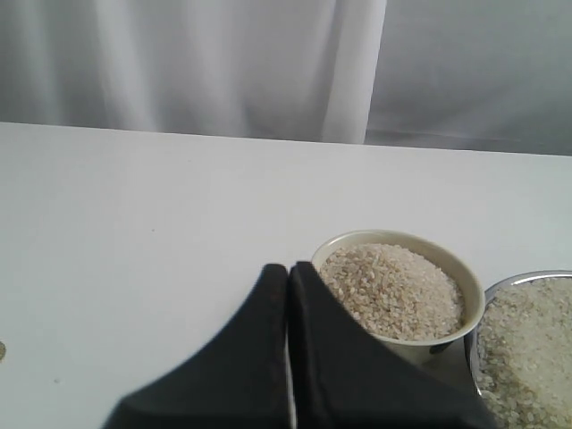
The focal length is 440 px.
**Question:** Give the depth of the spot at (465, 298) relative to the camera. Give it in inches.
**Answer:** 12.7 in

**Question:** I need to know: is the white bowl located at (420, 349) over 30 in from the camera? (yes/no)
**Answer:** no

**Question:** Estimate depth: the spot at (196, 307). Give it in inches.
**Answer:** 14.6 in

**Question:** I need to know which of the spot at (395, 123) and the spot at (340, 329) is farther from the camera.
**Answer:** the spot at (395, 123)

